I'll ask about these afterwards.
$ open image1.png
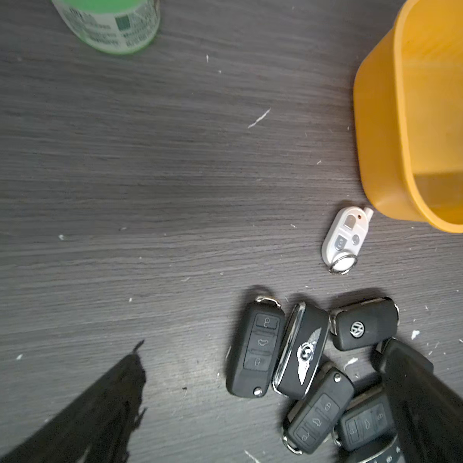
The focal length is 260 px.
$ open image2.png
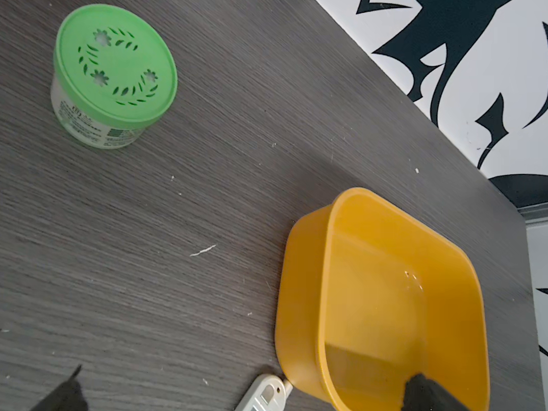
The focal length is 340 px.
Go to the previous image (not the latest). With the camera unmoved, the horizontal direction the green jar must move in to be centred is right.
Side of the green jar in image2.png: left.
